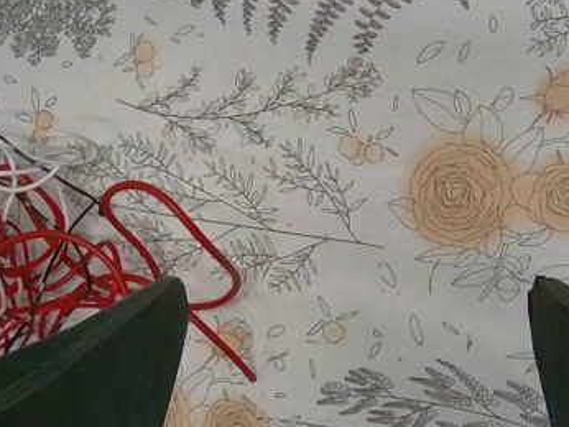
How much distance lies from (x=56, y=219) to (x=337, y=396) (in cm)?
15.0

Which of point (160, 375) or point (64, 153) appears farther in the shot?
point (64, 153)

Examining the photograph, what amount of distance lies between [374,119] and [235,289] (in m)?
0.094

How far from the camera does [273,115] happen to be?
0.276 meters

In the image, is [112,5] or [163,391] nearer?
[163,391]

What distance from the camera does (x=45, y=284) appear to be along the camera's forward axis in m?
0.307

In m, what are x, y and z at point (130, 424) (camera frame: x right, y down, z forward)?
(-0.027, 0.037, 0.118)

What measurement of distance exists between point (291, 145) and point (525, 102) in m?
0.096

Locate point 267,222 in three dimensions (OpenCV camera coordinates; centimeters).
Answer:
(-0.7, 0.4, 27.8)

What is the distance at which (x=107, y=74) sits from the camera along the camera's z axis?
30.5cm

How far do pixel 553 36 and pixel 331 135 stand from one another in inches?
3.74

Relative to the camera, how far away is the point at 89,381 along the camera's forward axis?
101mm

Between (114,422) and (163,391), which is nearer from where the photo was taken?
(114,422)

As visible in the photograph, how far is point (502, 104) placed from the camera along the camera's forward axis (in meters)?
0.241

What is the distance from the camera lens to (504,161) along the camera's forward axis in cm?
24.2

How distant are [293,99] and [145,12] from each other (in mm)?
82

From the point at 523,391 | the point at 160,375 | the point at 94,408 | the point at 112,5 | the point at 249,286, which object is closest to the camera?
the point at 94,408

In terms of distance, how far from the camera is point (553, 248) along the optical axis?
236 millimetres

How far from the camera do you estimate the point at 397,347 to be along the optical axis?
0.259 meters

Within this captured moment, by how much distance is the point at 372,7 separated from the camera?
0.850 ft

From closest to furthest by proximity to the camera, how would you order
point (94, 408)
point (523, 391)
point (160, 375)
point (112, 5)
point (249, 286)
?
point (94, 408) < point (160, 375) < point (523, 391) < point (249, 286) < point (112, 5)

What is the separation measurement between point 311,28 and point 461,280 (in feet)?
0.394

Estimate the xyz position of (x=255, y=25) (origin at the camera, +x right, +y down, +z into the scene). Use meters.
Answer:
(-0.012, -0.080, 0.278)
